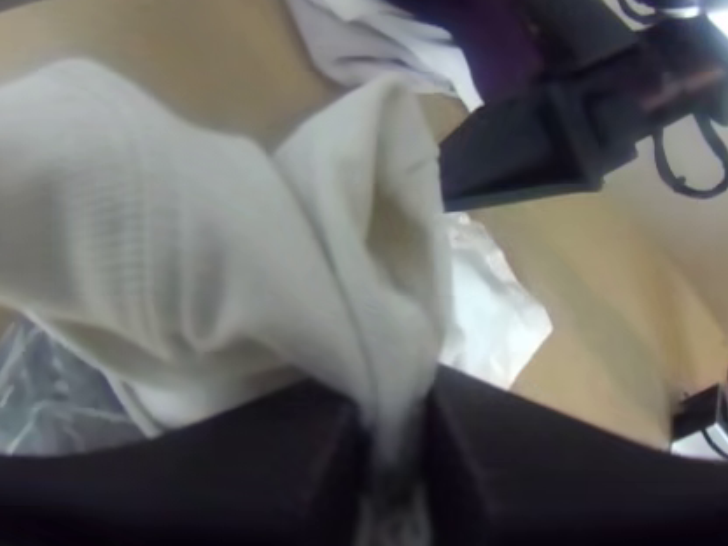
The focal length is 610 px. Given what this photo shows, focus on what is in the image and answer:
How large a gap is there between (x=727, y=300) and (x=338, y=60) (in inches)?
46.33

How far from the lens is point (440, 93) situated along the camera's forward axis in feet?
1.94

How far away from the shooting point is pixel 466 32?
52.2cm

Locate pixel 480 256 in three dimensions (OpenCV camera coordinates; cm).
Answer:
(9.1, -1.2, 46.7)

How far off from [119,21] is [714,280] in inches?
51.98

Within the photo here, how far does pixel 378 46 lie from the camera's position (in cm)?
51.4

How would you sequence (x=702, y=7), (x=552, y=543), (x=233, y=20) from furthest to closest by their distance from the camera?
(x=233, y=20) → (x=702, y=7) → (x=552, y=543)

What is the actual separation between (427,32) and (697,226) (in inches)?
38.20

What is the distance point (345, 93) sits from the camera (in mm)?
516

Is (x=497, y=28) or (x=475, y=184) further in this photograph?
(x=497, y=28)

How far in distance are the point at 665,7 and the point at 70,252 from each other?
29.6 centimetres

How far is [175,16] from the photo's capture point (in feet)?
1.45

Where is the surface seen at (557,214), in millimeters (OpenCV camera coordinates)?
(207, -61, 623)

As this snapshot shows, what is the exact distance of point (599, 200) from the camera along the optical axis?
704 mm

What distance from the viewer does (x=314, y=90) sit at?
19.38 inches

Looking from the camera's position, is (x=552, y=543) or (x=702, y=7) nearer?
(x=552, y=543)

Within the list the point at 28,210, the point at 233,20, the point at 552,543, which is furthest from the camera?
the point at 233,20

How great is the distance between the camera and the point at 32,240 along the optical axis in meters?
0.09

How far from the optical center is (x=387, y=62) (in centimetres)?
52.9

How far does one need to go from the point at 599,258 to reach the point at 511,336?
0.24 meters

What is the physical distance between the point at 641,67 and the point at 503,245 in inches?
10.88

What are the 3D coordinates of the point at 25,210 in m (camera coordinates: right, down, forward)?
(-0.055, -0.009, 0.086)
